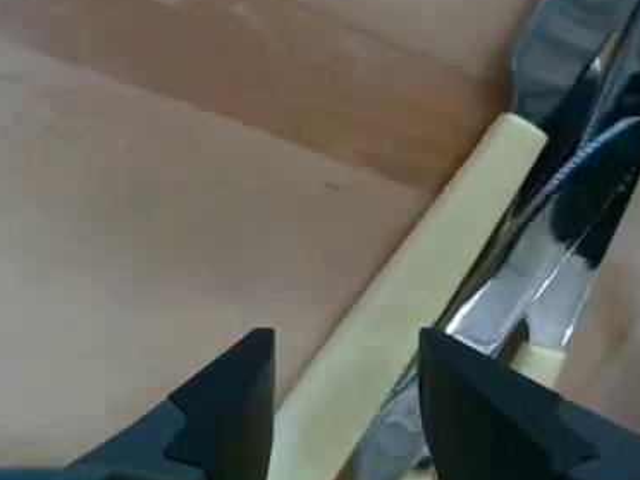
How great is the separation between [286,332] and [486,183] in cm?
5.6

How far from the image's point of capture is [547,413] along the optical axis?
0.237 feet

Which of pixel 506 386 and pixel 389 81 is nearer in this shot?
pixel 506 386

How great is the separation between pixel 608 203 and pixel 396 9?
0.064 meters

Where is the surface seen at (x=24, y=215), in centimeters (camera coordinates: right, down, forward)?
(-6.1, -0.5, 11.3)

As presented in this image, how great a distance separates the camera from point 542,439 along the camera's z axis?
0.066m

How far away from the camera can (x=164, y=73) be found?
10.8 cm

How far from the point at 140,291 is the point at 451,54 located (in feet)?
0.272

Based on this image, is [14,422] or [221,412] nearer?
[221,412]

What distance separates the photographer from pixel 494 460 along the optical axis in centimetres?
7.5

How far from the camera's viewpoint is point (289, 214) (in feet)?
0.402

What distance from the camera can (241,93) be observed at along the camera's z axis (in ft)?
0.367

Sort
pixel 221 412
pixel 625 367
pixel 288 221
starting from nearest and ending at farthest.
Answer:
1. pixel 221 412
2. pixel 288 221
3. pixel 625 367

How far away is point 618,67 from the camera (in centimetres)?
12.0

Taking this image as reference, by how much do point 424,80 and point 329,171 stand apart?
0.027 meters

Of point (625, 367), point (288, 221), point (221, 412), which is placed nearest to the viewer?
point (221, 412)

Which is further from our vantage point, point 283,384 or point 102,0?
point 283,384

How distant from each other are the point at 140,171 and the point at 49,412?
6.4 cm

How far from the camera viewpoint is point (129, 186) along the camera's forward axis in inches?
4.50

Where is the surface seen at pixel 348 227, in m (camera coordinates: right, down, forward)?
(0.006, -0.003, 0.126)

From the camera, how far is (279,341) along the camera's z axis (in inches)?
5.27

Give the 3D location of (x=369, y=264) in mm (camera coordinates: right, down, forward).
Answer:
(11, 6, 131)

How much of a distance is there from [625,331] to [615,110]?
61 mm
